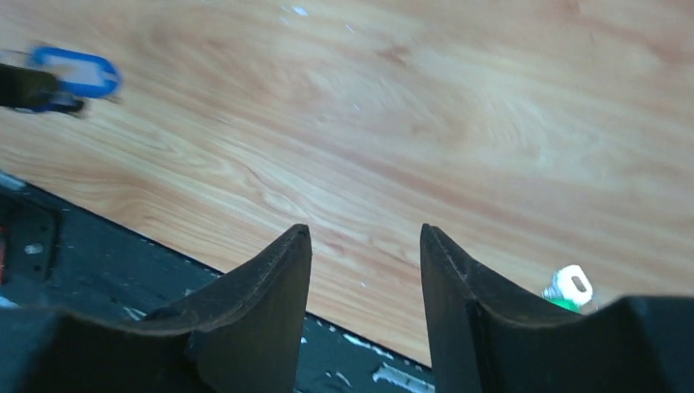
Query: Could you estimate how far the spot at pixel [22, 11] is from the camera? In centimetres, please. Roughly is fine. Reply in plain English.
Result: The distance between the lens and the spot at pixel [22, 11] is 36 cm.
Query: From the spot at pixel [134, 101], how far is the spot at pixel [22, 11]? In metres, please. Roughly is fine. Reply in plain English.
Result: A straight line from the spot at pixel [134, 101] to the spot at pixel [22, 11] would be 0.13 m long.
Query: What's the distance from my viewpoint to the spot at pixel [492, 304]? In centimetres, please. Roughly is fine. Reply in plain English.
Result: The spot at pixel [492, 304] appears at a camera distance of 8 cm.
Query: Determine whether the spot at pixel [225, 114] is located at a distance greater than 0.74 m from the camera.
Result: no
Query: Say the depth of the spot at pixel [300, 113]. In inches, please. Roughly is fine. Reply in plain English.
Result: The spot at pixel [300, 113] has a depth from the camera of 12 in.
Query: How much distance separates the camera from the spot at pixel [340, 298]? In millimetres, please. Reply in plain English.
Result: From the viewpoint of this photo, the spot at pixel [340, 298] is 318 mm away.
